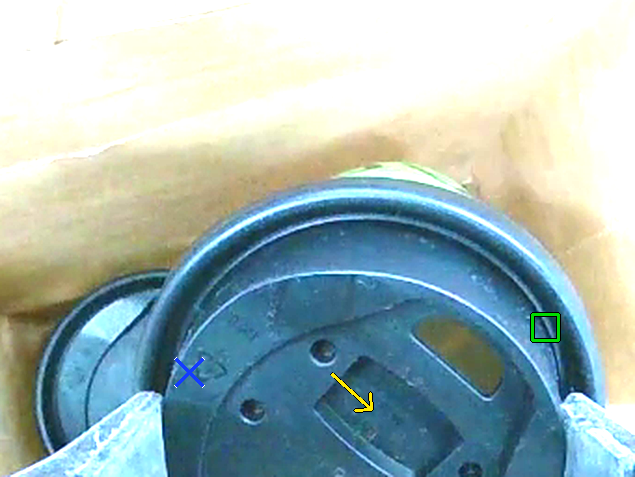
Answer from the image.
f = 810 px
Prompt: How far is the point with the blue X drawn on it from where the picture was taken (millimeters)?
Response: around 136 mm

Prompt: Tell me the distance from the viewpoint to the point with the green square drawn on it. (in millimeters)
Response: around 136 mm

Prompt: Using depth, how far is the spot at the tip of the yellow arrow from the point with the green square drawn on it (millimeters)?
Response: around 33 mm

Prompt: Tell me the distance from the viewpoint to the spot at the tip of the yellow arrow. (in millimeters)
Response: around 137 mm

